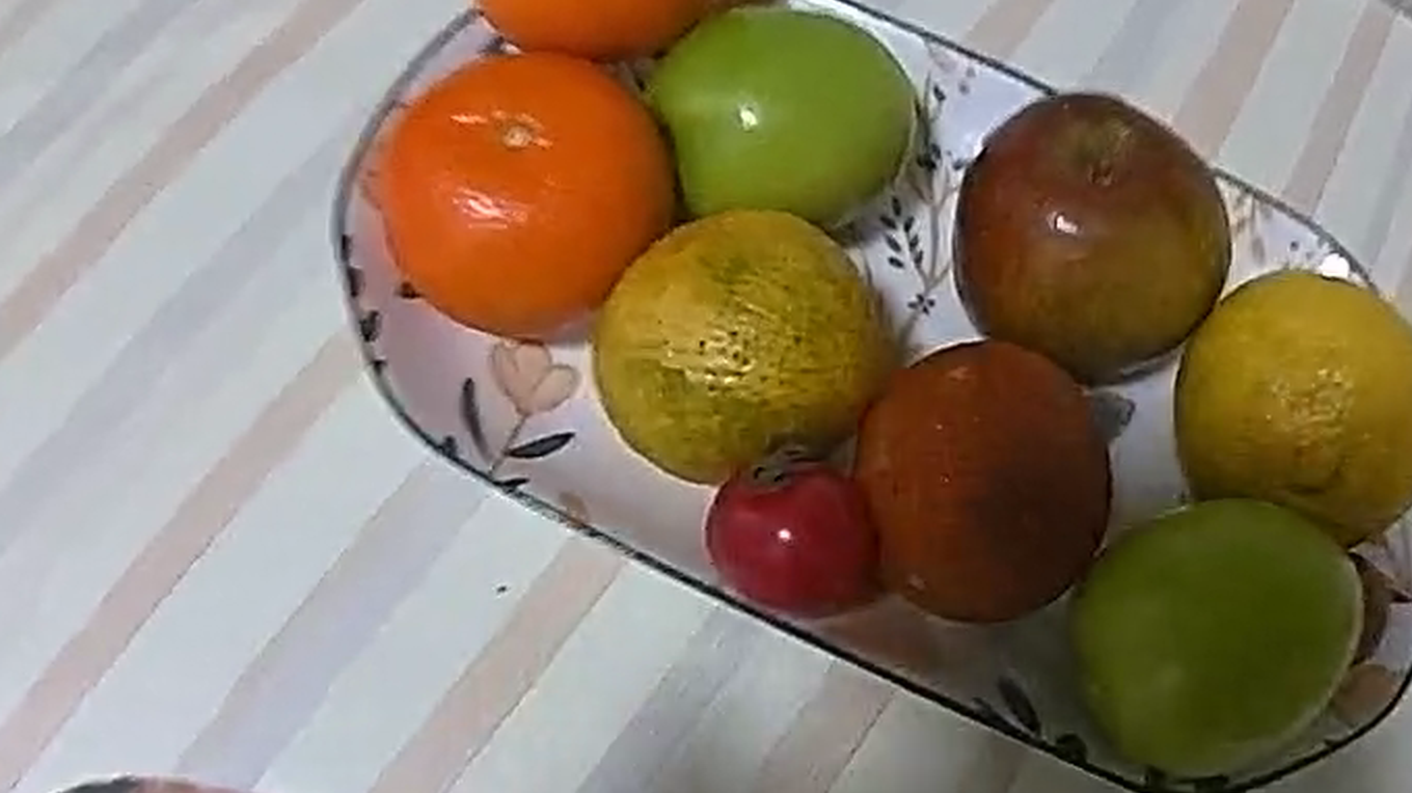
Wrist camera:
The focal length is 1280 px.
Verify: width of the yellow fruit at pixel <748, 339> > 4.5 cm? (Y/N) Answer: Y
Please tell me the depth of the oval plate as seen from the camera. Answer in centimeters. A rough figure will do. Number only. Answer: 28
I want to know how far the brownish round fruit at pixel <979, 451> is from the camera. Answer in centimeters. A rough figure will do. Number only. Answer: 23
